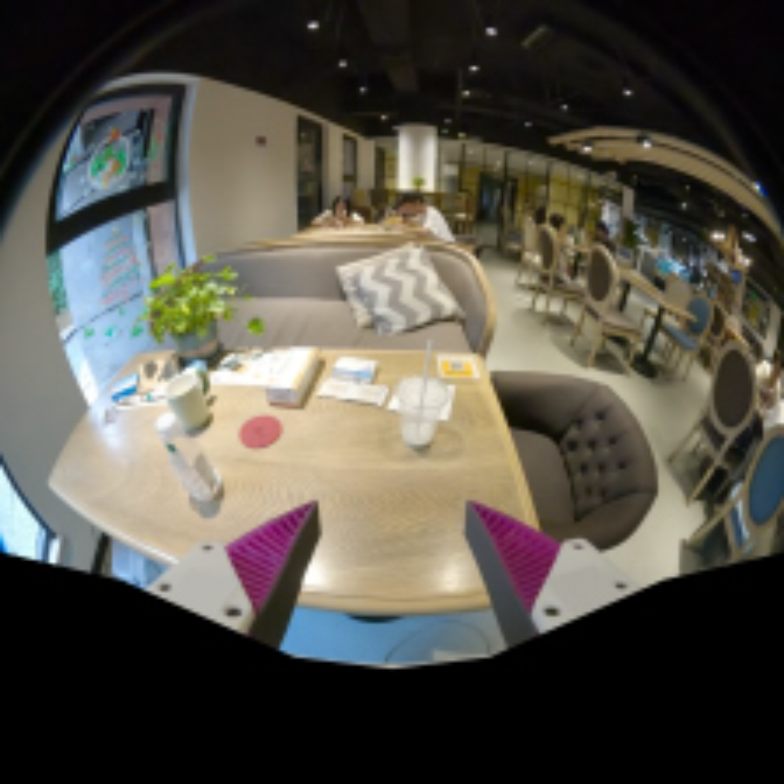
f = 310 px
**In Hebrew reading order, which of the potted green plant or the white cup would be read first?**
the white cup

**If the camera had to face the potted green plant squarely, which way would it rotate, left or right?**
left

**Swinging the camera to the left, is the small red coaster seen at column 260, row 432 lost from view earlier or later than the middle of the current shot?**
later

